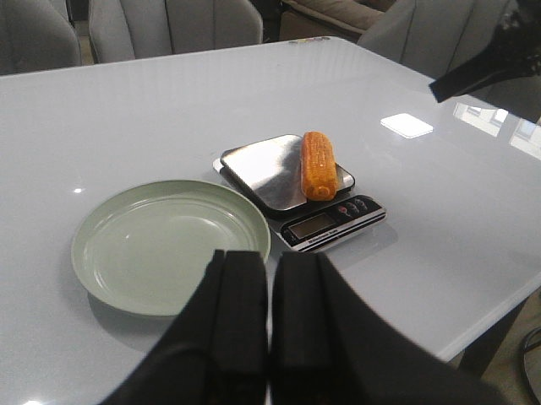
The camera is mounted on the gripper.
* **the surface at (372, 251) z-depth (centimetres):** 48.4
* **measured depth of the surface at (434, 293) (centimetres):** 44.2
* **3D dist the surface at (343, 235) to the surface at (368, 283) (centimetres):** 5.7
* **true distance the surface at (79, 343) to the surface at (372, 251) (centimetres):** 31.4
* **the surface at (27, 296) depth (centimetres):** 38.8
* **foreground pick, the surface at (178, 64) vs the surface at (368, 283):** surface at (368, 283)
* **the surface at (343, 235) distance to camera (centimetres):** 46.4
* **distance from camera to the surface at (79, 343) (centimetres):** 35.7
